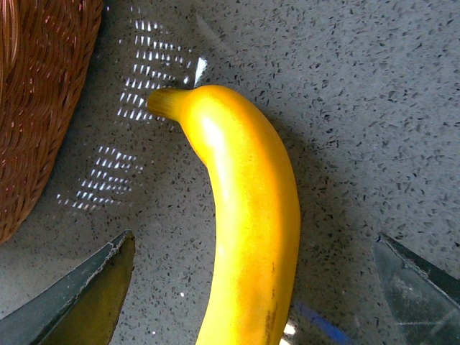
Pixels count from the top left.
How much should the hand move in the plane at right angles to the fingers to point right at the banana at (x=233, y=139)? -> left by 0.6 centimetres; up by 2.2 centimetres
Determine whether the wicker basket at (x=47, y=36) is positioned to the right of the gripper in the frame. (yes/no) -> no
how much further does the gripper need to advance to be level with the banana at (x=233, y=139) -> 3.7 centimetres
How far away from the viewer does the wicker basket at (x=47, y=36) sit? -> 14.3 centimetres
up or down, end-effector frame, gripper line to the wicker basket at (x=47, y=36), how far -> up by 5.9 centimetres
